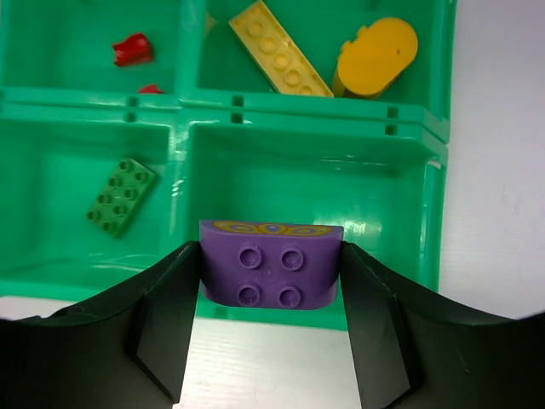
breadth of the purple lego at pixel (260, 264)	0.033 m.
bigger in real life the red lego at pixel (134, 50) or the purple lego at pixel (260, 264)	The purple lego.
dist the purple lego at pixel (260, 264) to the red lego at pixel (134, 50)	0.232 m.
the purple lego at pixel (260, 264) depth estimate	0.127 m.
